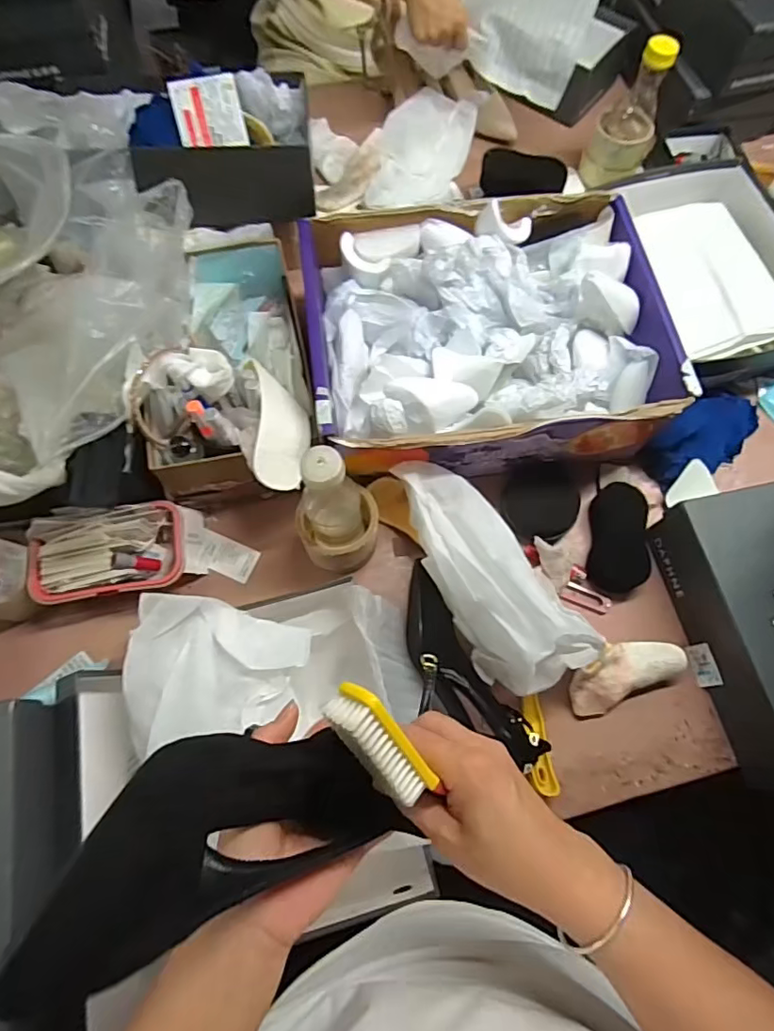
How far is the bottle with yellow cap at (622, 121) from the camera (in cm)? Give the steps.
Edges: (672, 36), (595, 189)
Physical size ≈ 25.0 cm
Apparent size = √((672 - 595)² + (189 - 36)²) = 171 px
Focal length ≈ 540 px
Depth = focal length × physical size / apparent size = 540 × 25.0 / 171 = 78.9 cm
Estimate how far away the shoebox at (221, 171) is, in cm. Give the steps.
Edges: (130, 153), (310, 153)
Physical size ≈ 21.9 cm
Apparent size = 310 - 130 = 180 px
Depth = focal length × physical size / apparent size = 540 × 21.9 / 180 = 65.7 cm
